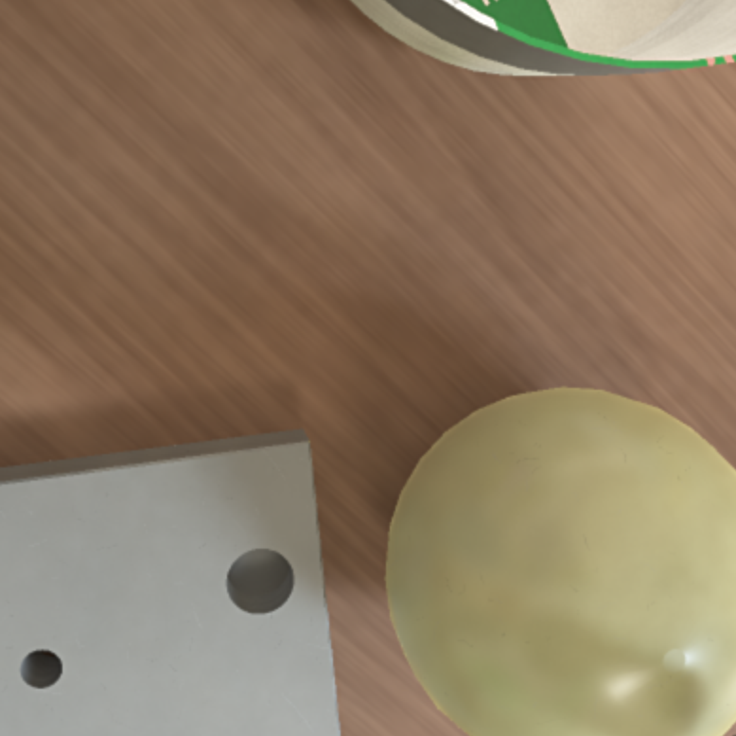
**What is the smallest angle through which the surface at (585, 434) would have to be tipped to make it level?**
63 deg

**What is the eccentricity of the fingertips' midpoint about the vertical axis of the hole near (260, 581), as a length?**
1.2 cm

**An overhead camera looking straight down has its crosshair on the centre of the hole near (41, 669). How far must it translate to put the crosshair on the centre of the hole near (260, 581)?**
4.4 cm

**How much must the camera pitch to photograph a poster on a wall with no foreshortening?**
77 deg

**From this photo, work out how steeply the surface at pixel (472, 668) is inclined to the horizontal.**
50 deg

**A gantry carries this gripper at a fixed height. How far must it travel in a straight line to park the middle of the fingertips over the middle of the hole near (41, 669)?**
5.1 cm

